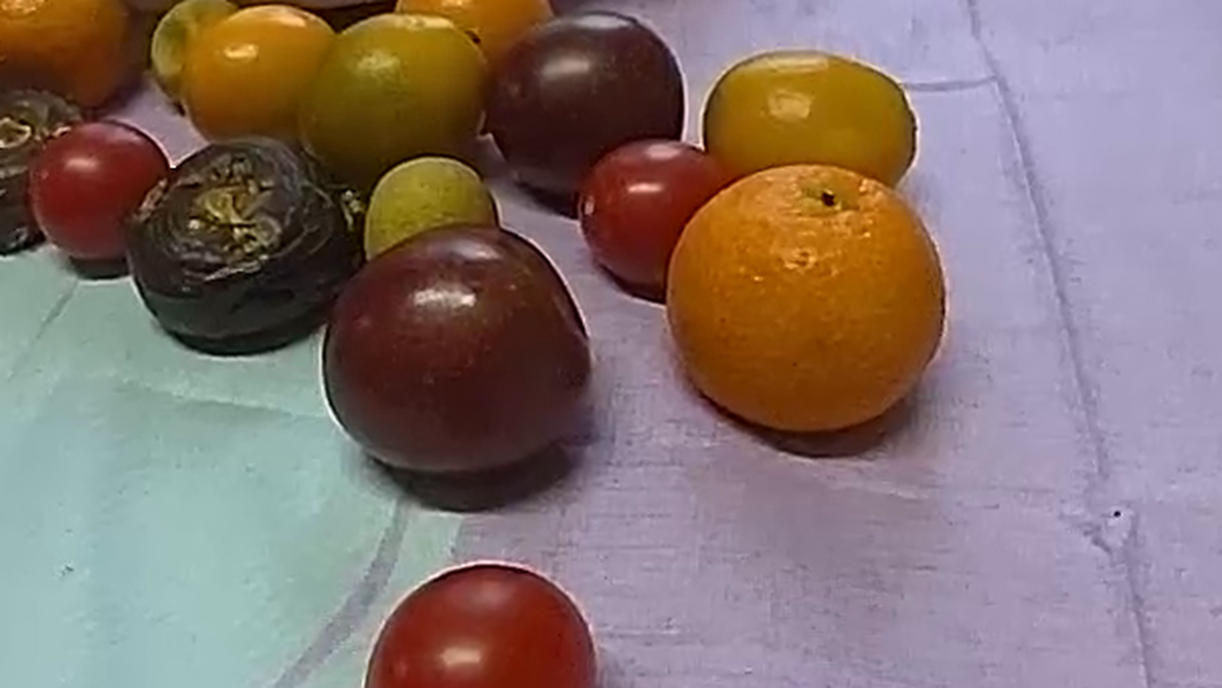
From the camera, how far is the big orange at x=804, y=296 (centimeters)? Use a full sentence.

The depth of the big orange at x=804, y=296 is 18.4cm.

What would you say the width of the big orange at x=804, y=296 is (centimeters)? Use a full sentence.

A grasp on the big orange at x=804, y=296 requires a jaw opening of about 4.4cm.

